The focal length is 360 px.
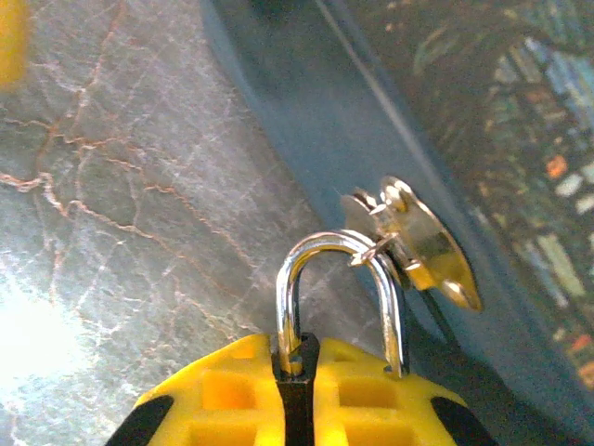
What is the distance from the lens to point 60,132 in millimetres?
109

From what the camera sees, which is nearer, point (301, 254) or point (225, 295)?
point (301, 254)

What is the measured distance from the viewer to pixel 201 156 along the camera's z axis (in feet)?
0.38

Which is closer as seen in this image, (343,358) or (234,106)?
(343,358)

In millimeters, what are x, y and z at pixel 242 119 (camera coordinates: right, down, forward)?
(-19, -32, 117)

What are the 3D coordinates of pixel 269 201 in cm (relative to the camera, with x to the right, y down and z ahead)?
(-1.0, -0.6, 11.6)

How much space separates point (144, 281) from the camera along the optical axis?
0.359 ft

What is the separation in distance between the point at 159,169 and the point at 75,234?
31 mm

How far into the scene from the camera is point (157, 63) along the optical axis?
0.375ft

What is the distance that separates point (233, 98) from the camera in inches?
4.59

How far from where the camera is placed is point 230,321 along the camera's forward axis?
112 millimetres

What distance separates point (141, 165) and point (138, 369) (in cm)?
6.1

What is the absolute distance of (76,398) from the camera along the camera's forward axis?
0.10m

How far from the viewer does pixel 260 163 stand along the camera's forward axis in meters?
0.12

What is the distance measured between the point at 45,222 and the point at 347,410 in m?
0.10

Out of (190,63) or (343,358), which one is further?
(190,63)

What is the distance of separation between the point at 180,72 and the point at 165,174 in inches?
1.30

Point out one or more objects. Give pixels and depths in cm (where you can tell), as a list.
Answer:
- small silvery hasp plate (422,244): 5.5 cm
- blue starry-night painted tin box (306,121)
